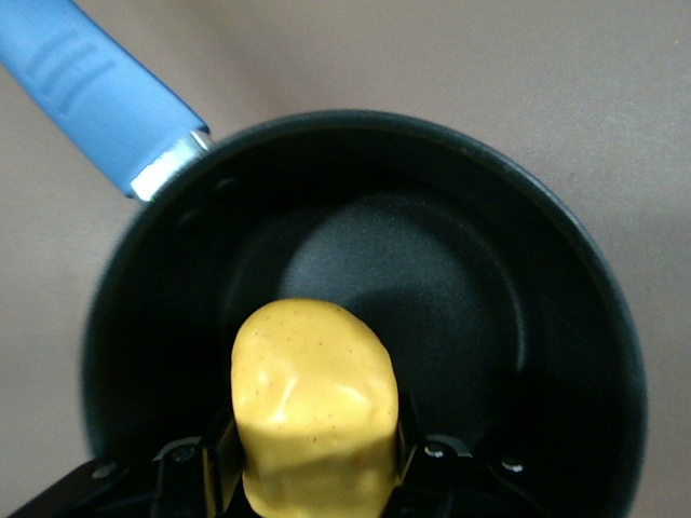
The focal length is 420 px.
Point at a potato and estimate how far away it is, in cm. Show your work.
Pixel: (313, 416)
Edges: (235, 422), (398, 399)
Apparent size = sqrt((398 - 235)^2 + (422 - 399)^2) = 165 px
True size ≈ 5.3 cm
Distance = focal length * true size / apparent size = 420 * 5.3 / 165 = 13.5 cm
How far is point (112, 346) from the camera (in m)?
0.13
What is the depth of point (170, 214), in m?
0.13
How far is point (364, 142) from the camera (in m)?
0.13
